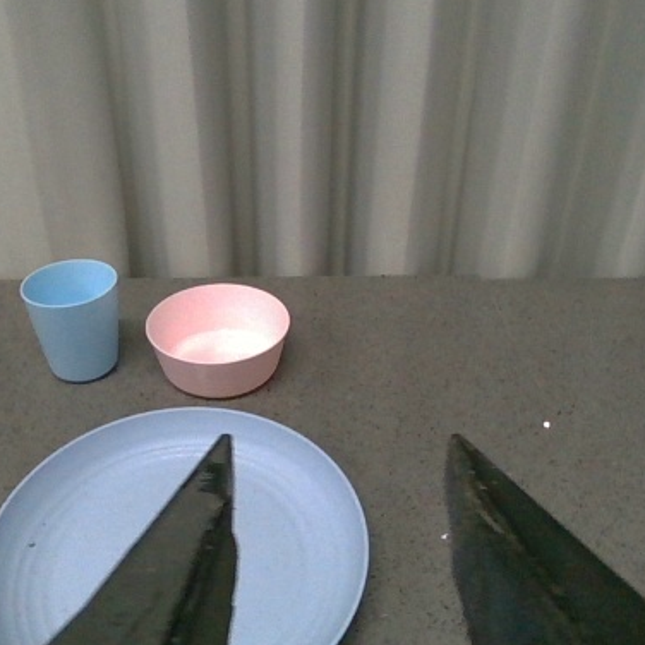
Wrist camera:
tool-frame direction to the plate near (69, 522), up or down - down
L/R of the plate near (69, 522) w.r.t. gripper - left
